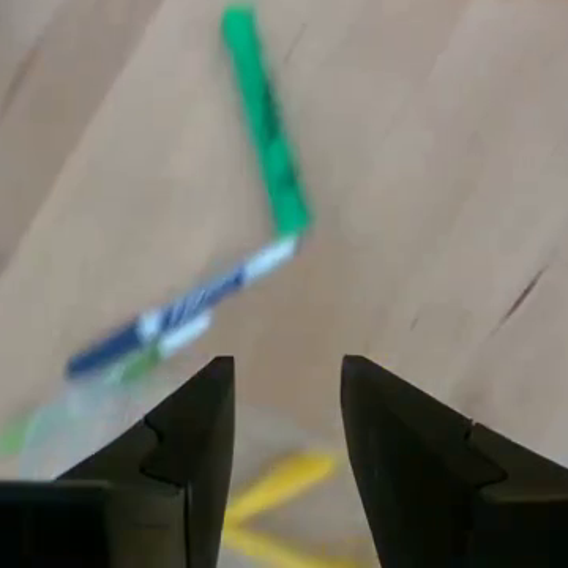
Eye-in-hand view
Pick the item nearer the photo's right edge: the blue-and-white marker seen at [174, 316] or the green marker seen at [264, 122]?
the green marker
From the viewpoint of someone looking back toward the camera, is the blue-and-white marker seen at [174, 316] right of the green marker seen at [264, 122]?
yes
